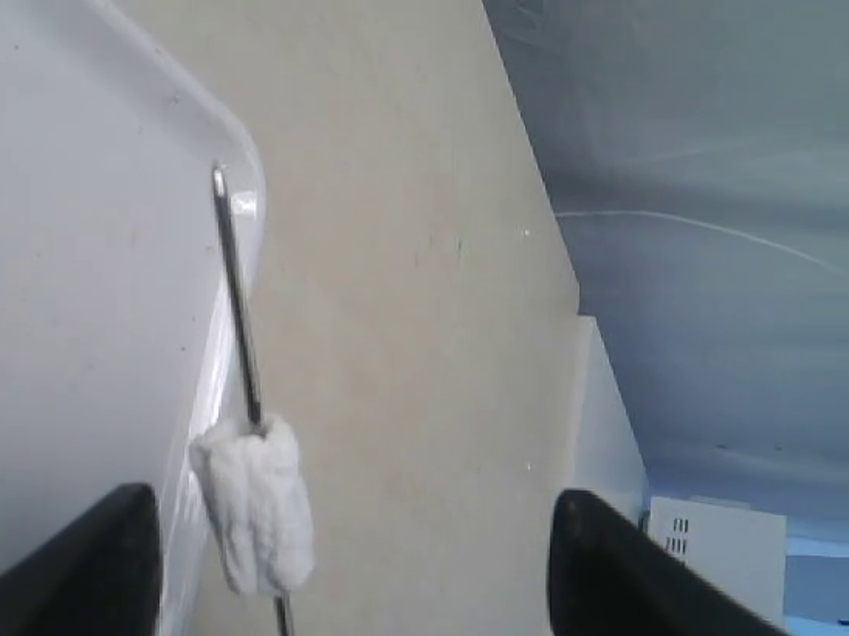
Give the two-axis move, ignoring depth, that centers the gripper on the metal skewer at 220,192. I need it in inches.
left by 2.0 inches, then up by 0.9 inches
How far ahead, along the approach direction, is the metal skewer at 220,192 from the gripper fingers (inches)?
7.2 inches
